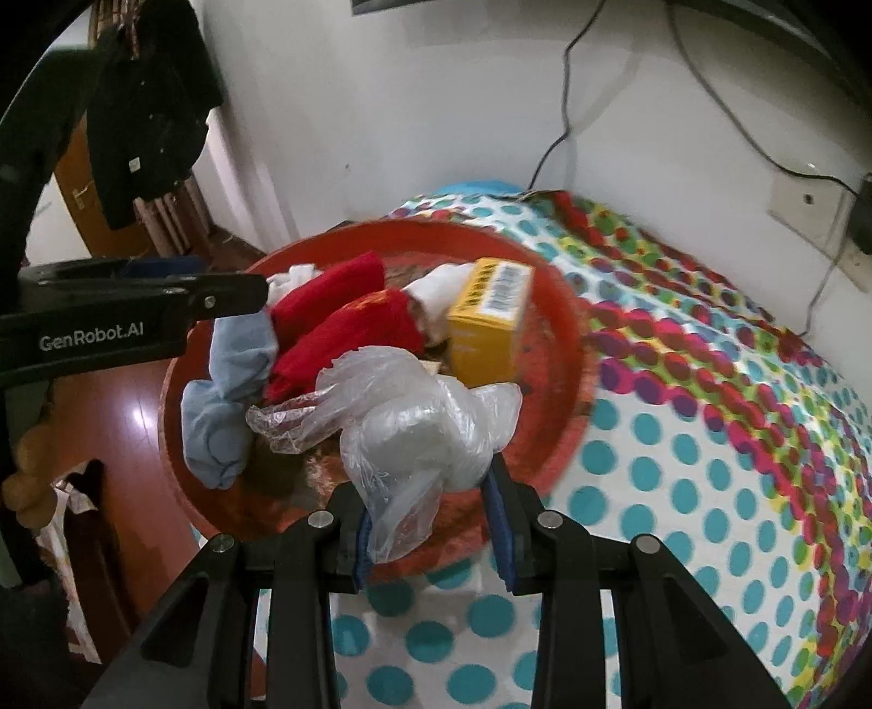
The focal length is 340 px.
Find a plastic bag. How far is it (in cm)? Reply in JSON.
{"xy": [419, 437], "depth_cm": 9.4}
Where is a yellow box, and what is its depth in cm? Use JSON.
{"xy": [485, 321], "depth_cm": 14.2}
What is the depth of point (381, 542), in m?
0.09
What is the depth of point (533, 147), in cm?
35.2
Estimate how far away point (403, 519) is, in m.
0.09
